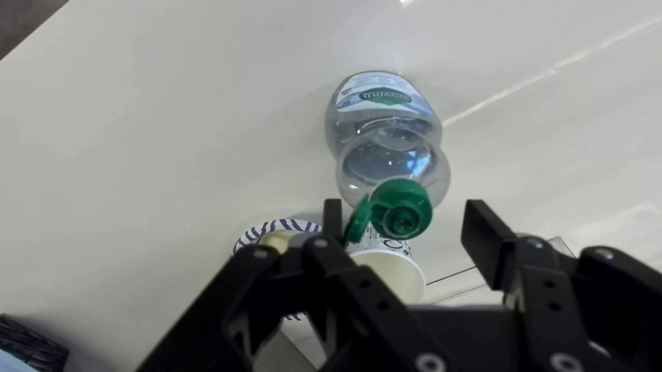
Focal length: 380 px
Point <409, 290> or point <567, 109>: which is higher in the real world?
Point <409, 290>
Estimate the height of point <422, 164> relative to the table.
Approx. 7.2 inches
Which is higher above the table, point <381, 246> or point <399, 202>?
Point <399, 202>
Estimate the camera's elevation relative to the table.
Approx. 14.6 inches
